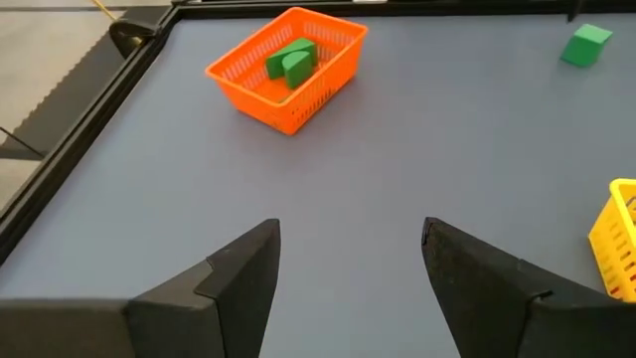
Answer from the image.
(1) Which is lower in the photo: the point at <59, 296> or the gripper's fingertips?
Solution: The point at <59, 296>.
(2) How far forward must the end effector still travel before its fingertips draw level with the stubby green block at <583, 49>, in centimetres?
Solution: Approx. 28.9 cm.
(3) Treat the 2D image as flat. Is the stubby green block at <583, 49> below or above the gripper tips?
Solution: Above.
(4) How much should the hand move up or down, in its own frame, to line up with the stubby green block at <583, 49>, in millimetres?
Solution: Up by 74 mm.
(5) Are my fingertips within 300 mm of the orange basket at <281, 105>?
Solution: Yes.
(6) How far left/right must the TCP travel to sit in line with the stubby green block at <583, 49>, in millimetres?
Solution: Right by 282 mm.
